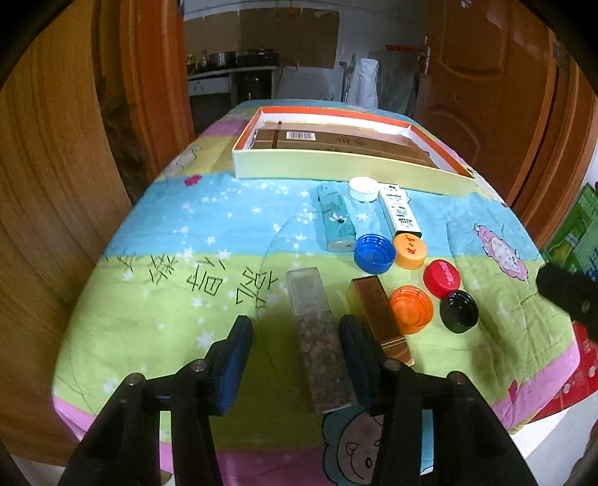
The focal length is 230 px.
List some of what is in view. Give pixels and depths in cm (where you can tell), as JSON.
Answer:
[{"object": "white cap", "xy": [363, 188], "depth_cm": 20.9}, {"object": "gold bar-shaped box", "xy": [378, 314], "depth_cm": 11.8}, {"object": "teal lighter", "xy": [336, 222], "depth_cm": 17.5}, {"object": "shallow cardboard tray", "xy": [336, 170], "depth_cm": 22.4}, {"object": "clear rectangular container", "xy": [318, 337]}, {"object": "white box", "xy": [400, 214], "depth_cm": 18.8}]

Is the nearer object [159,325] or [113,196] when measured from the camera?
[159,325]

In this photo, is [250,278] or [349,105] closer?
[250,278]

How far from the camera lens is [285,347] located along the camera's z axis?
121 mm

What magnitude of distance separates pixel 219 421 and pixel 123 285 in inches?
4.64

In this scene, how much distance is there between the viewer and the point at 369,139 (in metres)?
0.32

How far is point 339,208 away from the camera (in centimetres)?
18.6

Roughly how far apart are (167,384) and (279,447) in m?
0.06

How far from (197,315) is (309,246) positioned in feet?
0.31

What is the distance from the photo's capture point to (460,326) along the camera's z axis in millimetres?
119

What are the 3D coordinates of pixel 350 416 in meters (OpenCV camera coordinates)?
(0.028, 0.080, 0.097)

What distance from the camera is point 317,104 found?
535 mm

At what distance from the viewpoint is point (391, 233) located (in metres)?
0.18

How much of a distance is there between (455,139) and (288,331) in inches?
39.27

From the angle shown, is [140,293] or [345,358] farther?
[140,293]

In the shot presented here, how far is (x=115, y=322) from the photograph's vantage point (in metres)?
0.12

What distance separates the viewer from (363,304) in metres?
0.12

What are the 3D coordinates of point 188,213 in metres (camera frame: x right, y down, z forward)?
(-0.098, -0.043, 0.190)
